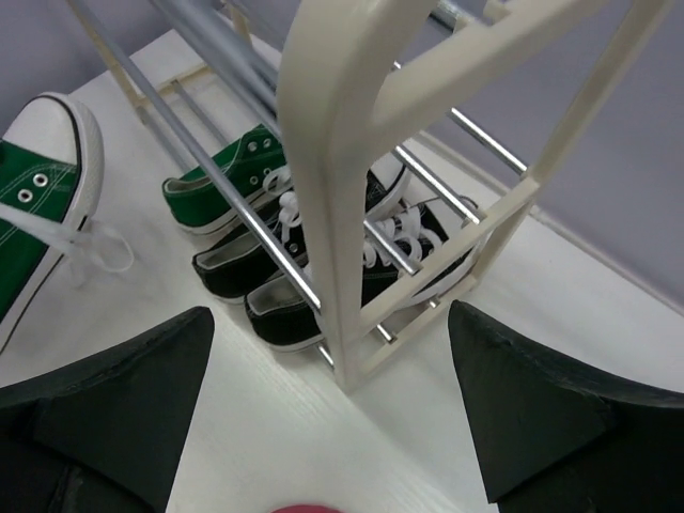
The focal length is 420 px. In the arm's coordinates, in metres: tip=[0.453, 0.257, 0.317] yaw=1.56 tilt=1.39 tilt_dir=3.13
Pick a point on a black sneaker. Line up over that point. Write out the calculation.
Black sneaker: at (281, 317)
Spot straight below the gripper: (341, 429)
Gap right in the image ≈ -0.046 m
Gap up in the image ≈ 0.072 m
Image right, in the arm's axes = (cos(yaw), sin(yaw)) = (cos(1.56), sin(1.56)) = (0.011, 1.000)
Image up, in the arm's axes = (-sin(yaw), cos(yaw)) = (-1.000, 0.011)
Move = gap right × image right + gap up × image up = -0.046 × (0.011, 1.000) + 0.072 × (-1.000, 0.011) = (-0.073, -0.045) m
Goal = tip + move = (0.453, 0.257) + (-0.073, -0.045) = (0.380, 0.212) m
Distance to move = √((-0.073)² + (-0.045)²) = 0.086 m
Lined up already (within 0.02 m)? 0.086 ≥ 0.02, so no
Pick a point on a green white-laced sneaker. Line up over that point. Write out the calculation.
Green white-laced sneaker: at (50, 146)
Spot straight below the gripper: (341, 429)
Gap right in the image ≈ -0.227 m
Gap up in the image ≈ 0.187 m
Image right, in the arm's axes = (cos(yaw), sin(yaw)) = (cos(1.56), sin(1.56)) = (0.011, 1.000)
Image up, in the arm's axes = (-sin(yaw), cos(yaw)) = (-1.000, 0.011)
Move = gap right × image right + gap up × image up = -0.227 × (0.011, 1.000) + 0.187 × (-1.000, 0.011) = (-0.189, -0.225) m
Goal = tip + move = (0.453, 0.257) + (-0.189, -0.225) = (0.264, 0.032) m
Distance to move = √((-0.189)² + (-0.225)²) = 0.294 m
Lined up already (within 0.02 m)? 0.294 ≥ 0.02, so no
